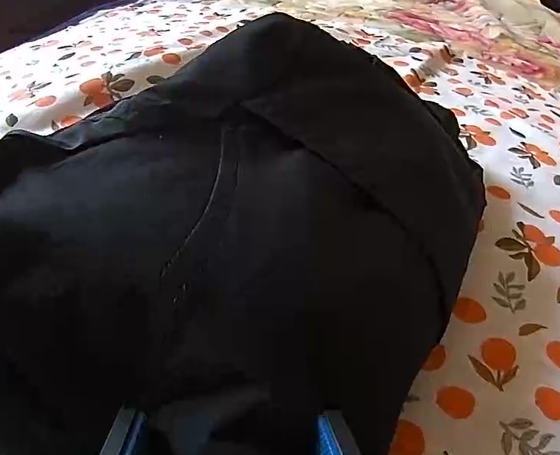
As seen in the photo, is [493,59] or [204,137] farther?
[493,59]

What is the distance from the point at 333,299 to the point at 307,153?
0.064 meters

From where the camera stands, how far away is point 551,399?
16.5cm

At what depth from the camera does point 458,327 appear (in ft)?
0.635

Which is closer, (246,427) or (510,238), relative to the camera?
(246,427)

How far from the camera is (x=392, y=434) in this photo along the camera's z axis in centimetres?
14.0

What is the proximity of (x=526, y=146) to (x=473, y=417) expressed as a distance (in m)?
0.288

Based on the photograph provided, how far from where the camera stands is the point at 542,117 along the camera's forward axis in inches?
17.22

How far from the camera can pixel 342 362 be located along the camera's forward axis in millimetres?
135

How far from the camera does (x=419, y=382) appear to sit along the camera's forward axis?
0.169 metres

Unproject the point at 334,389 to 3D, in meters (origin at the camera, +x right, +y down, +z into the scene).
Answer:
(0.016, 0.046, 0.130)

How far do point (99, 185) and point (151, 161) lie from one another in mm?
22

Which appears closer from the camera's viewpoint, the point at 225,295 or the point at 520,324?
the point at 225,295

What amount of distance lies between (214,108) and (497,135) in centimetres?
28.1

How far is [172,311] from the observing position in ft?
0.436

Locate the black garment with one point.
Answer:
[202,240]

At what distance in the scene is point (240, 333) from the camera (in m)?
0.130

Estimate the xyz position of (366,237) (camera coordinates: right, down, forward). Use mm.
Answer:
(30, 3, 163)
